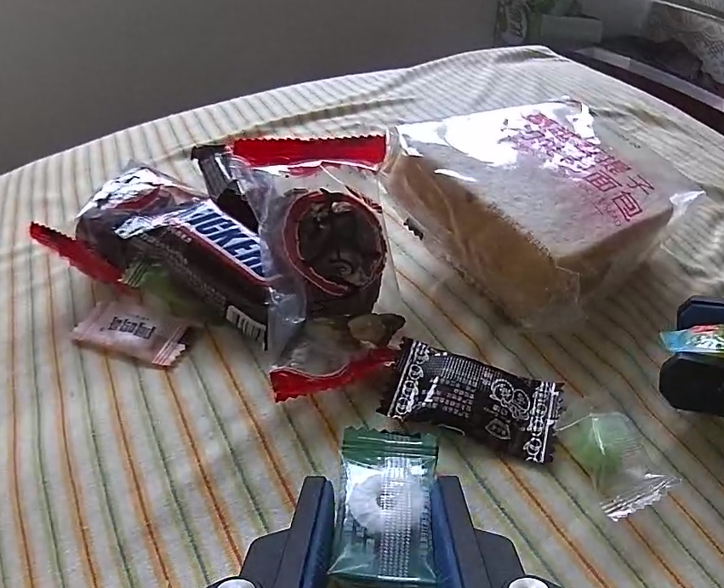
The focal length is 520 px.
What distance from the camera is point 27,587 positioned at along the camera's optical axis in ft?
0.324

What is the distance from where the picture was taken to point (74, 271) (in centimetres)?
20.4

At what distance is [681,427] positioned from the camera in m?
0.142

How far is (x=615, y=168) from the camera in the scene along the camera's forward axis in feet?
0.589

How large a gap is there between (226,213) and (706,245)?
0.748 ft

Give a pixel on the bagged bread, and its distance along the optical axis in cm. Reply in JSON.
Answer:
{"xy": [528, 218], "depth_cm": 15.8}

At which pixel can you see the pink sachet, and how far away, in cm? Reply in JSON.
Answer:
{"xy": [133, 333], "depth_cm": 16.9}

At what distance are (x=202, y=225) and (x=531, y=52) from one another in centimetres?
43.1

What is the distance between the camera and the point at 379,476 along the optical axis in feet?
0.392

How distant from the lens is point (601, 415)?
14.6 centimetres

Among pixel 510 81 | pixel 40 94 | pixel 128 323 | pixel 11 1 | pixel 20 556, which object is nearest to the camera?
pixel 20 556

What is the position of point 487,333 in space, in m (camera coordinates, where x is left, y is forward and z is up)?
(-0.042, 0.173, -0.013)

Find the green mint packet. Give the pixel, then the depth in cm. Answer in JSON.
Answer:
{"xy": [385, 516], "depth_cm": 10.9}

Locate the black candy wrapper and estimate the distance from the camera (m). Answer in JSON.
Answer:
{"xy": [477, 401], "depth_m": 0.140}

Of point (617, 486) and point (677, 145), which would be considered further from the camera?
point (677, 145)

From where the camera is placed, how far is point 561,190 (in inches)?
6.62

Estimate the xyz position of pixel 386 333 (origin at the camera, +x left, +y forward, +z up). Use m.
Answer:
(-0.007, 0.158, -0.012)

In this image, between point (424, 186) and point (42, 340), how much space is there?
5.95 inches

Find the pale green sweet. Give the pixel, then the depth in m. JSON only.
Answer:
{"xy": [605, 448], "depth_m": 0.136}

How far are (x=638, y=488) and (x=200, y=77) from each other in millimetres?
752

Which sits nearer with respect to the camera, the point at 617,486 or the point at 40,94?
the point at 617,486

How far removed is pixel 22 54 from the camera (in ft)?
1.769
